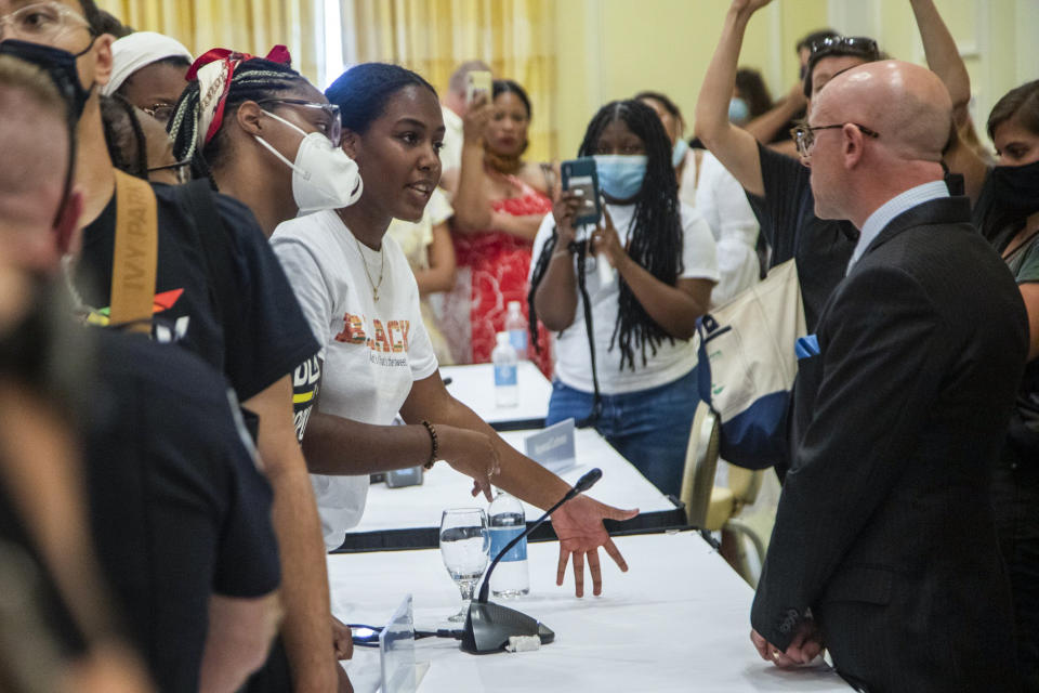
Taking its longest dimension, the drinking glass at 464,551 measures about 0.2 m.
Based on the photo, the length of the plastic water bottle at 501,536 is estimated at 0.2 m.
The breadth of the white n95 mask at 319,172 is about 0.1 m.
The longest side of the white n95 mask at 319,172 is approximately 0.2 m.
